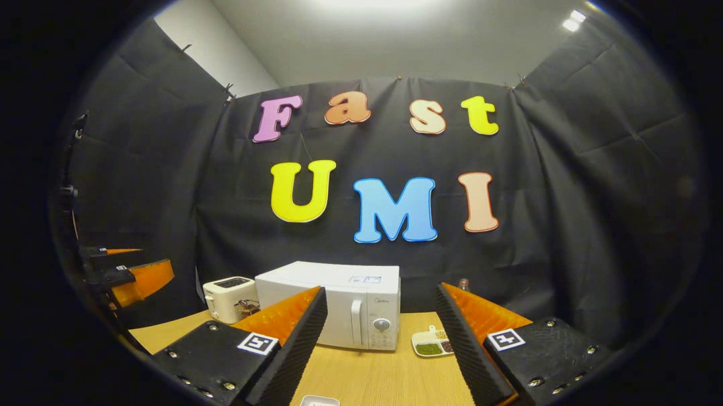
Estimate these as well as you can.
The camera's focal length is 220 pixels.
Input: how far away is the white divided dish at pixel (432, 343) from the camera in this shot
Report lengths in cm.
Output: 48.8 centimetres, roughly.
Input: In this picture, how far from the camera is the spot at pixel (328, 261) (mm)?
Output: Estimated at 881 millimetres.
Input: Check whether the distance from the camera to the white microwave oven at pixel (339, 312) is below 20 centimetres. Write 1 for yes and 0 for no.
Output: 0
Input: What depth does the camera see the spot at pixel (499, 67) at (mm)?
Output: I'd estimate 1608 millimetres.
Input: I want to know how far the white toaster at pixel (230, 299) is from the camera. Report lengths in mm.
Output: It's roughly 560 millimetres from the lens.
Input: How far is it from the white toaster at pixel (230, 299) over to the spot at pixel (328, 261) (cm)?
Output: Just about 45.4 centimetres.
